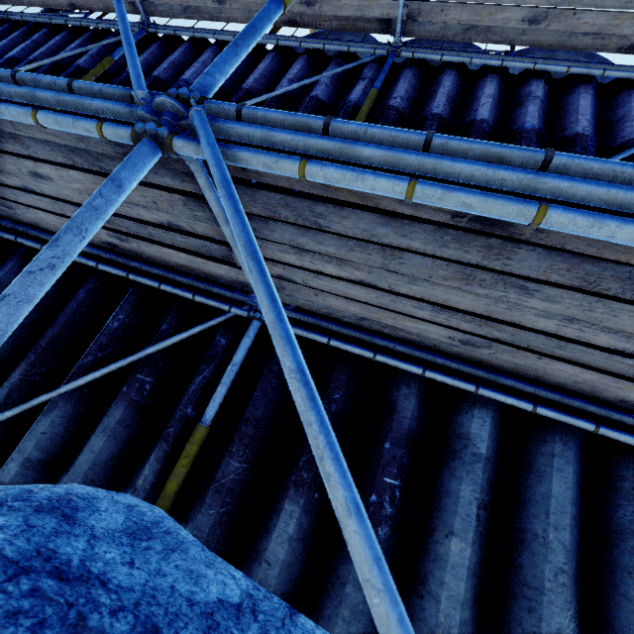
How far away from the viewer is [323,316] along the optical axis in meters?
2.73

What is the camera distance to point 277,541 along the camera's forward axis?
6.37ft

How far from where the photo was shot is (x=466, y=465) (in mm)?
2033

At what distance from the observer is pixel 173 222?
6.73 ft

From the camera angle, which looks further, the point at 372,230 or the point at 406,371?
the point at 406,371

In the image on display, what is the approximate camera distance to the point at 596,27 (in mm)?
3334

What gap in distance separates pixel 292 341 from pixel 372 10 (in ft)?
16.5

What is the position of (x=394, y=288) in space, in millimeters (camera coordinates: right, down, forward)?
(425, -154, 1731)

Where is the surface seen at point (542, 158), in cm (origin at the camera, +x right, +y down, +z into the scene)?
(67, -47, 94)

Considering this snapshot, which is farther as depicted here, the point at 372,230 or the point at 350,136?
the point at 372,230

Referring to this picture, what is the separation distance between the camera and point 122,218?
225cm

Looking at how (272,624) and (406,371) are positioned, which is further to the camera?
(406,371)

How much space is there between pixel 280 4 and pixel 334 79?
3.07m

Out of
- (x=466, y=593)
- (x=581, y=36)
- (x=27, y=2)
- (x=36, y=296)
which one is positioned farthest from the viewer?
(x=27, y=2)

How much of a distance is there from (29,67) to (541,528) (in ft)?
27.2

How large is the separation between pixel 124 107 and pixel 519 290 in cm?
180

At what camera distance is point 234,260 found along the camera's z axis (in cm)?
217

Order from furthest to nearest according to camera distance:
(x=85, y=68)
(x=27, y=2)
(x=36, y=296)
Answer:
(x=27, y=2) > (x=85, y=68) > (x=36, y=296)

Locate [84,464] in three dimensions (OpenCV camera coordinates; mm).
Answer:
(-1646, 1042, 2246)

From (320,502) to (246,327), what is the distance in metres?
1.42

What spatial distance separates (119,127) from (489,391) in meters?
2.41

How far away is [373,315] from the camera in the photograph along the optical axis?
206 cm

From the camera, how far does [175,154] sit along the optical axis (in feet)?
3.84
